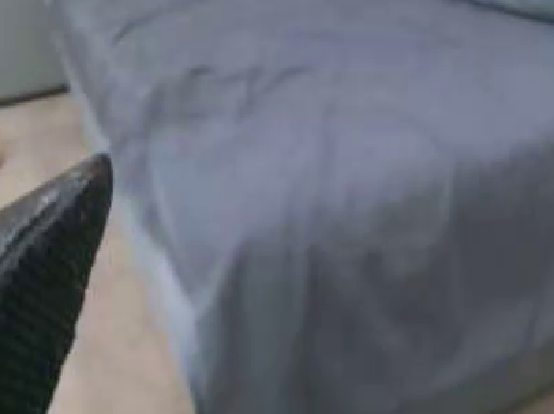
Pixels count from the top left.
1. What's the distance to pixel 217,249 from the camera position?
The depth is 0.544 m.
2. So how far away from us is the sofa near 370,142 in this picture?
I'd say 0.644 m.
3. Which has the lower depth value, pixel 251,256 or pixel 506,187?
Pixel 251,256 is nearer.
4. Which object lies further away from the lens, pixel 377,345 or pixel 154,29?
It's pixel 154,29.
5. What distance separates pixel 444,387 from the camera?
About 0.670 m.
